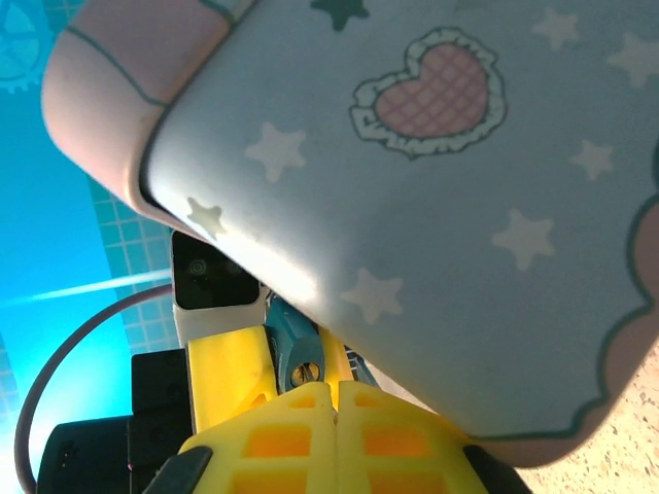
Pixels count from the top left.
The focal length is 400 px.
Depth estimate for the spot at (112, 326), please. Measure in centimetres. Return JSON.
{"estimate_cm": 70.1}
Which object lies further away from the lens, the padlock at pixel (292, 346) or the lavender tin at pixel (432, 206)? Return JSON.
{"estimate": "padlock"}
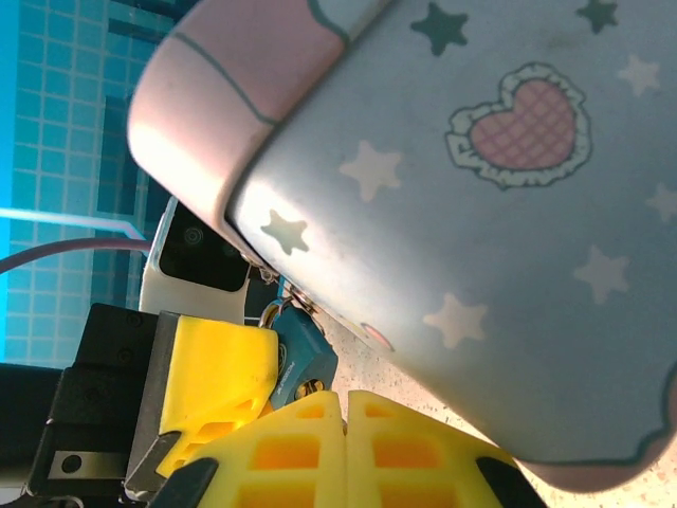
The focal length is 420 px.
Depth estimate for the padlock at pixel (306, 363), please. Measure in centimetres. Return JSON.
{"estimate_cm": 10.8}
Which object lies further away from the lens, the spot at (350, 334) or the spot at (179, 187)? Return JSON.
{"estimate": "spot at (350, 334)"}
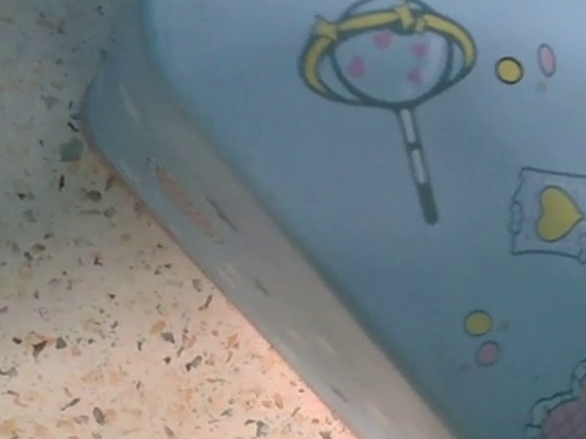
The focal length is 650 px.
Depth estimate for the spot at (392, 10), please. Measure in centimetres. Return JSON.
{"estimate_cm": 8.4}
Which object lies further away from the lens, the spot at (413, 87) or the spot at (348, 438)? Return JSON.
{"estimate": "spot at (348, 438)"}
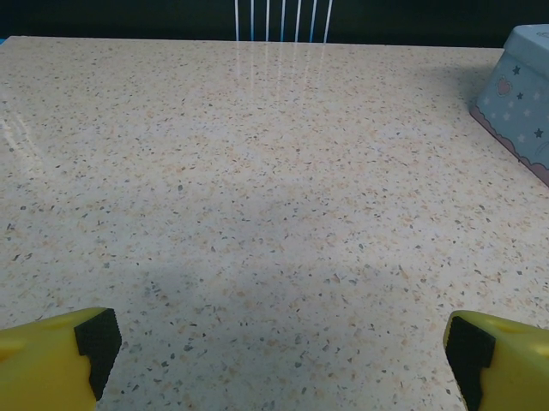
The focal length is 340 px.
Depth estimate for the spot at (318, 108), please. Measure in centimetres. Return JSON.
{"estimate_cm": 30.6}
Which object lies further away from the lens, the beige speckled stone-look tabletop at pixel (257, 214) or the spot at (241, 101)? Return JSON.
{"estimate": "spot at (241, 101)"}
